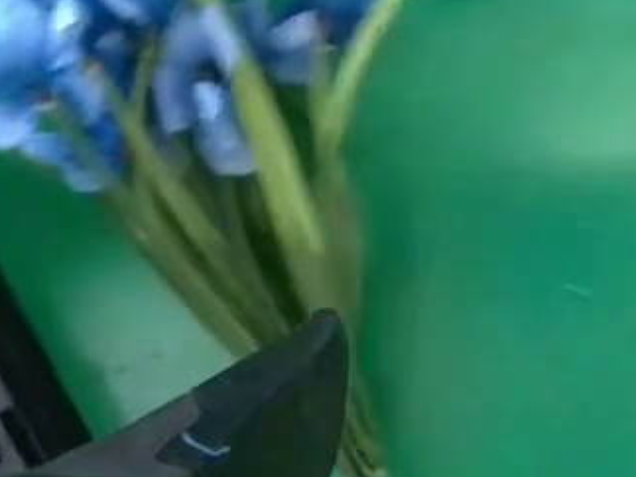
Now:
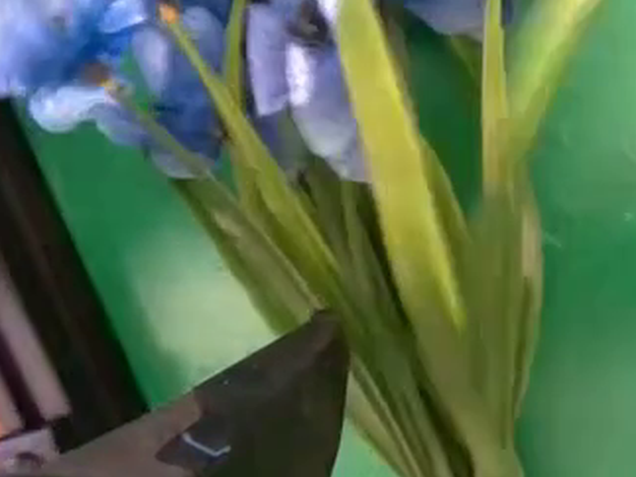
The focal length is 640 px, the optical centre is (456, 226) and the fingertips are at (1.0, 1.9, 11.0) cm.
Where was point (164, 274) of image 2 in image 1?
[87, 302]
